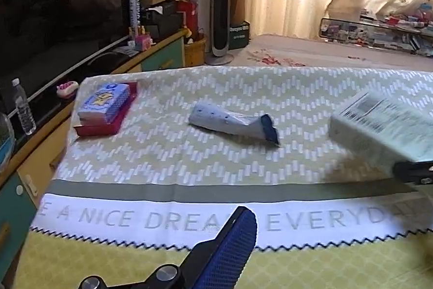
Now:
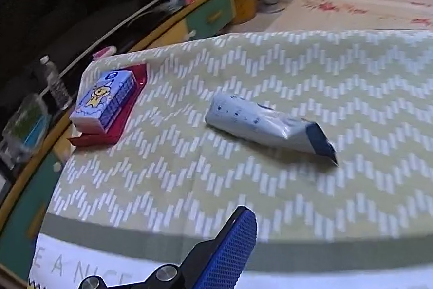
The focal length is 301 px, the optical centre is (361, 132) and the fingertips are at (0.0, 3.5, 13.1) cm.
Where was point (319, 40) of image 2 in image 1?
[267, 73]
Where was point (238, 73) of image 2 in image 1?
[209, 93]
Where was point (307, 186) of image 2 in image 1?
[260, 157]
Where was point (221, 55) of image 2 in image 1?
[197, 80]
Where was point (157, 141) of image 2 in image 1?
[151, 132]
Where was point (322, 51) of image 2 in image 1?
[269, 80]
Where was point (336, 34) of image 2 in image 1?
[280, 69]
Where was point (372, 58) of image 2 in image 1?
[305, 85]
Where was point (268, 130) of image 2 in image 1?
[234, 122]
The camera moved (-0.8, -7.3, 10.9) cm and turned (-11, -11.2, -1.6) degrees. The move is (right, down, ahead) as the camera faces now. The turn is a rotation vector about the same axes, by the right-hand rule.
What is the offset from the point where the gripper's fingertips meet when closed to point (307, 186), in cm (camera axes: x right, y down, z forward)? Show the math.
Match in image 1: (260, 157)
Lens distortion: small
With the camera's turn undone = (260, 157) rotated by (11, 11.2, 1.6) degrees = (322, 97)
Shift in y = 97 - 186 = -89 px
Pixels from centre = 97 - 132 = -35 px
Depth = (focal length * move down - pixels from centre * move ahead) / shift = (301 * (-7.3) - (-35) * 10.9) / (-89) = (-2197.3 - (-381.5)) / (-89) = -1815.8 / (-89) = 20.4 cm
Right of the camera ~ -3.8 cm
Down from the camera ~ 3.8 cm
From the fingertips = (right, down, depth) - fingertips = (-3.8, 3.8, 20.4) - (0.0, 3.5, 13.1) = (-3.8, 0.3, 7.3) cm
Between the fingers? no
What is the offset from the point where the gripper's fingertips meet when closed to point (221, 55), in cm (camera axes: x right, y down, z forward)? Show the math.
Match in image 1: (197, 80)
Lens distortion: too large to triangulate
Depth ~ 28.1 cm
Right of the camera ~ -14.5 cm
Down from the camera ~ -7.9 cm
From the fingertips = (right, down, depth) - fingertips = (-14.5, -7.9, 28.1) - (0.0, 3.5, 13.1) = (-14.5, -11.4, 15.0) cm
Between the fingers? no
